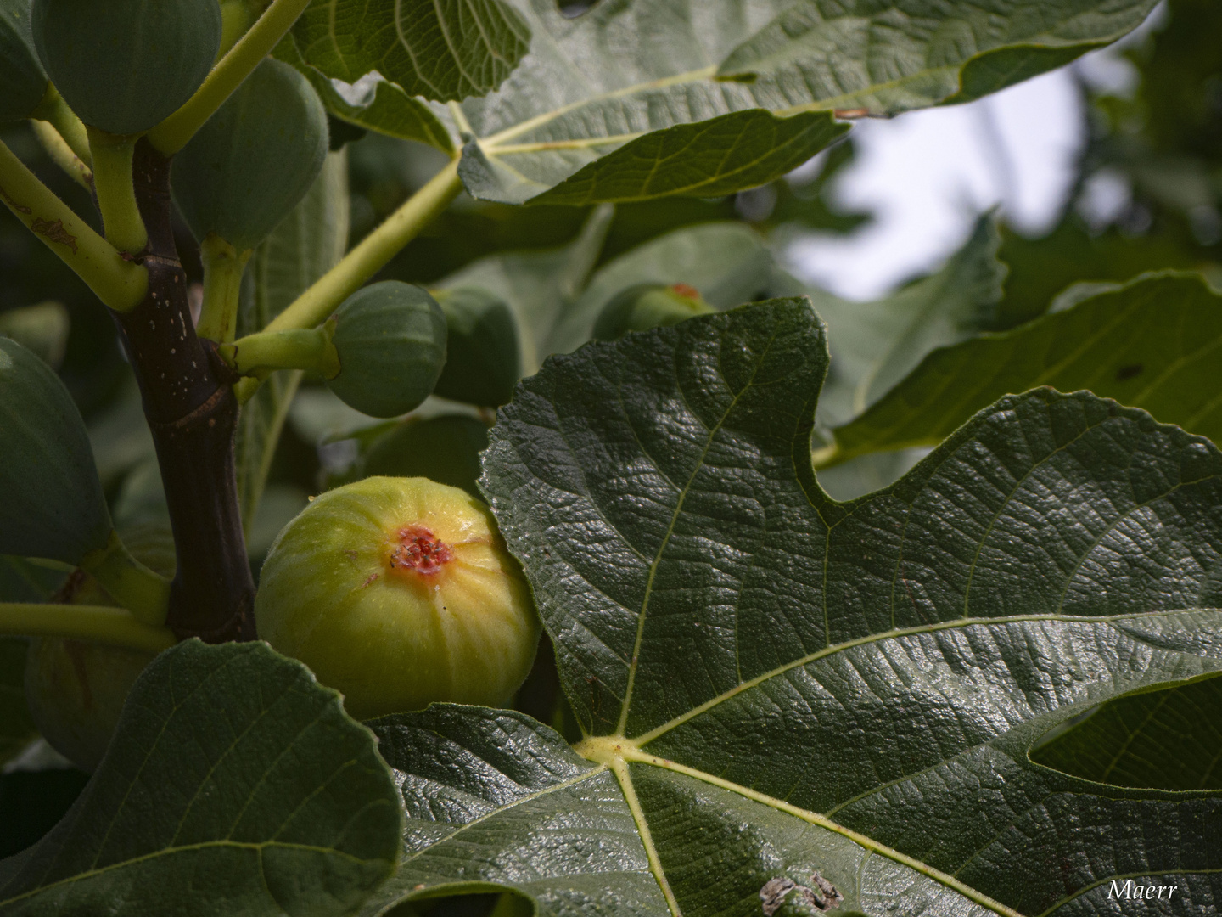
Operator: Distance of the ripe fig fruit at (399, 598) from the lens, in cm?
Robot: approx. 27.9 cm
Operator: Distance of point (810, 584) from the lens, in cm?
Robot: approx. 30.1 cm
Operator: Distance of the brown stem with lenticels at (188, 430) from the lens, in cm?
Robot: approx. 28.3 cm
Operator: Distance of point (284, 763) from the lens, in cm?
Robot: approx. 24.6 cm
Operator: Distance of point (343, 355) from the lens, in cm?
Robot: approx. 29.4 cm
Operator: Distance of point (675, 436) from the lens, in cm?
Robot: approx. 30.7 cm
